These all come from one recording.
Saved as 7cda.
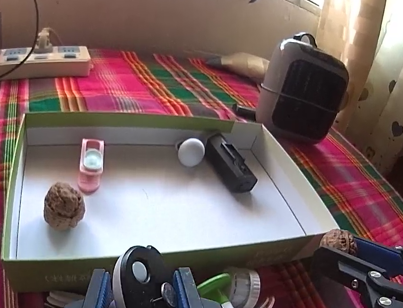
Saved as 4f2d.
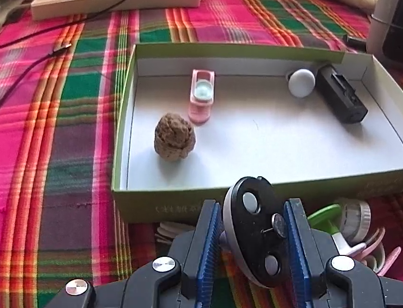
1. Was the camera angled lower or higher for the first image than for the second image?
higher
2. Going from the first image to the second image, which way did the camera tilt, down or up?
down
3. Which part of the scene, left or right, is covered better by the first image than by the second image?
right
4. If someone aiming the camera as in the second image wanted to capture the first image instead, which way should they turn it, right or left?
right
